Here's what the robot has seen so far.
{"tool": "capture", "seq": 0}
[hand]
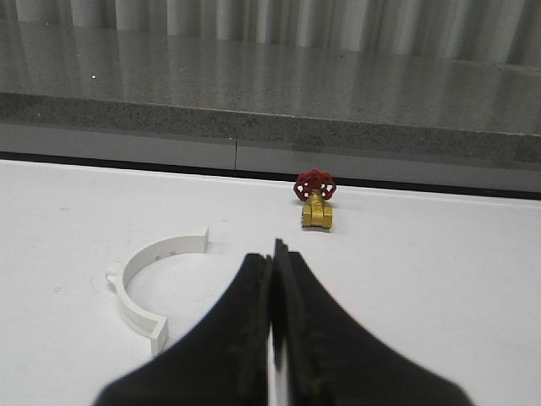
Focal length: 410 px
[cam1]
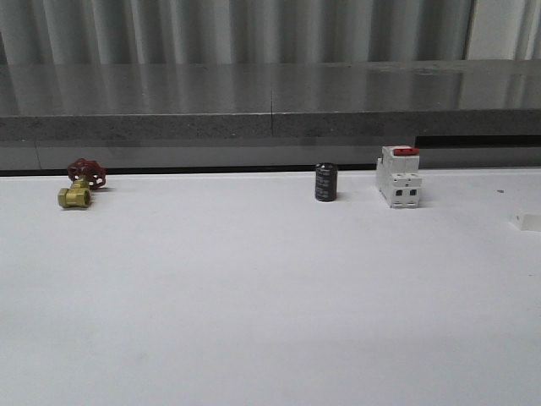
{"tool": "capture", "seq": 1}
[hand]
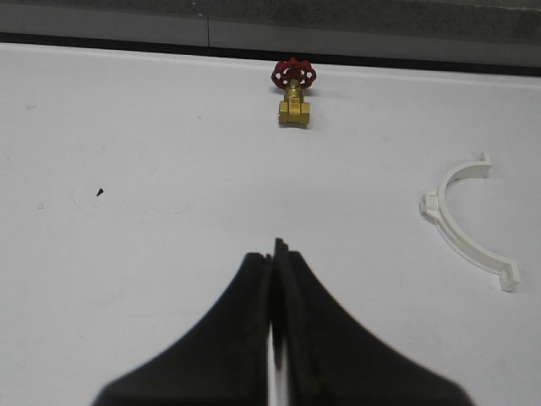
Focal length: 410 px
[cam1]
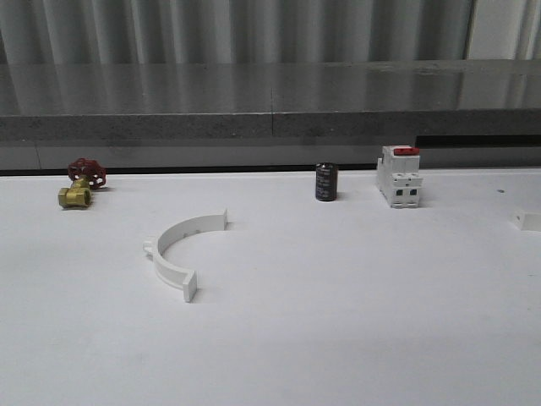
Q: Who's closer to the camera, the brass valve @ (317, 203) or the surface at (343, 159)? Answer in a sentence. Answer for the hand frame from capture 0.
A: In the comparison between the brass valve @ (317, 203) and the surface at (343, 159), the closer to the camera is the brass valve @ (317, 203).
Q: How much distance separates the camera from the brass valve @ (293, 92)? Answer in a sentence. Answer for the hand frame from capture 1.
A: The distance from the camera to the brass valve @ (293, 92) comes out to 470 mm.
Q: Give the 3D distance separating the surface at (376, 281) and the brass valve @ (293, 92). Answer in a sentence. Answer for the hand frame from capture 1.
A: A straight line from the surface at (376, 281) to the brass valve @ (293, 92) would be 228 mm long.
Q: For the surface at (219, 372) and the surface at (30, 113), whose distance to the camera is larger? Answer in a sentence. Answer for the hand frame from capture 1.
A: Of the surface at (219, 372) and the surface at (30, 113), the more distant from the viewpoint is the surface at (30, 113).
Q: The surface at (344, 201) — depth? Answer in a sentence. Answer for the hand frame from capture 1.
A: The depth of the surface at (344, 201) is 411 mm.
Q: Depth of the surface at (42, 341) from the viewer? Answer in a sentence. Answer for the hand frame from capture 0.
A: The surface at (42, 341) has a depth from the camera of 315 mm.
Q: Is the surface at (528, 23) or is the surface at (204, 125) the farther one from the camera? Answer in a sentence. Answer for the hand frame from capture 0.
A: For the surface at (528, 23) versus the surface at (204, 125), the deeper object is the surface at (528, 23).
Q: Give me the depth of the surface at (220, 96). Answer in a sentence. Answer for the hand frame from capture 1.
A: The scene depth at the surface at (220, 96) is 494 mm.
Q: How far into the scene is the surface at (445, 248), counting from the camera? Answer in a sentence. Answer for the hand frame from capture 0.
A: The surface at (445, 248) lies at roughly 461 mm from the camera.
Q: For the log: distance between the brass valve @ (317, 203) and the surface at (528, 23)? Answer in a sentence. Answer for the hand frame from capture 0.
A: Measured in 3D, the distance from the brass valve @ (317, 203) to the surface at (528, 23) is 885 mm.
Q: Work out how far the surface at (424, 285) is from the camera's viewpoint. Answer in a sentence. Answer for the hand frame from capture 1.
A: The distance from the camera to the surface at (424, 285) comes out to 360 mm.
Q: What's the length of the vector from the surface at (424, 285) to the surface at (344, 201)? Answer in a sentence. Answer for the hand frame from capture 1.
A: From the surface at (424, 285) to the surface at (344, 201) it is 106 mm.
